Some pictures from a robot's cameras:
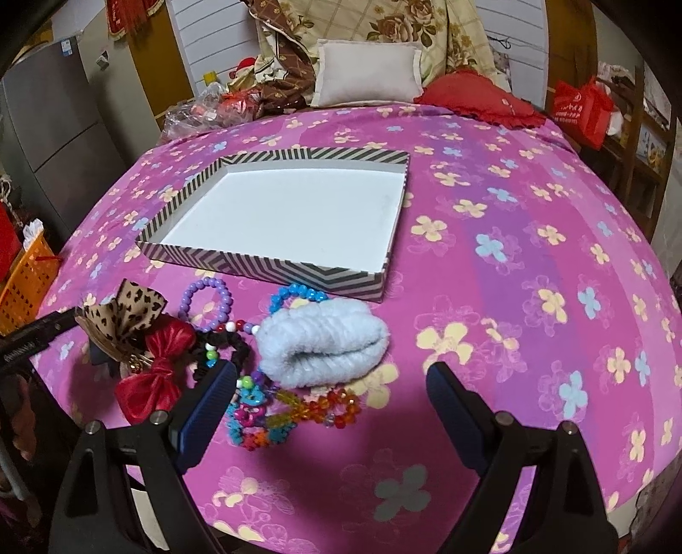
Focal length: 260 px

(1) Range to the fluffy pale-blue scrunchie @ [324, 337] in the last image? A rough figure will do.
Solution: 6 in
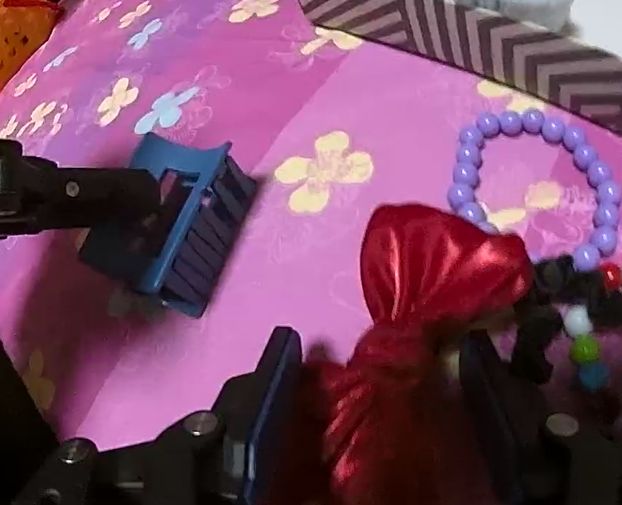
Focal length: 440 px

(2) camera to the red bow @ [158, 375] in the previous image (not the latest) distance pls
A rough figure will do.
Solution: 7 in
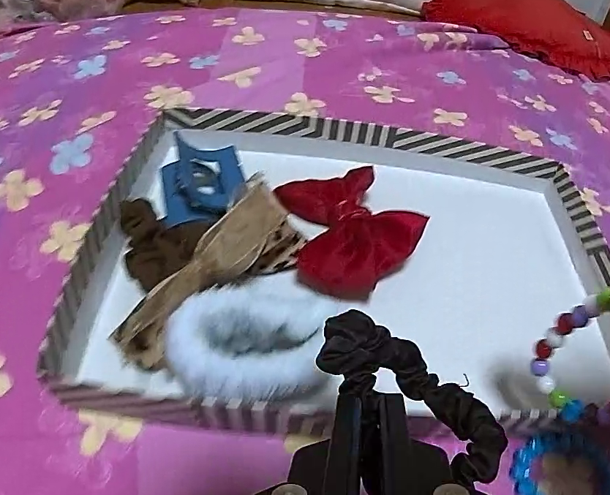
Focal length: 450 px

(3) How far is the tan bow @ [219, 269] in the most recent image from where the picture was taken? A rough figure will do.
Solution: 9 in
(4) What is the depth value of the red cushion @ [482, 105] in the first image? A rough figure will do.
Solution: 19 in
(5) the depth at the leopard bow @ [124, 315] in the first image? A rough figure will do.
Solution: 7 in
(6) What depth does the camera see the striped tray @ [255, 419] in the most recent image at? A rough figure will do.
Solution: 7 in
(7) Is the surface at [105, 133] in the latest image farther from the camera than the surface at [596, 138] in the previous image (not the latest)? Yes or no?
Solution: yes
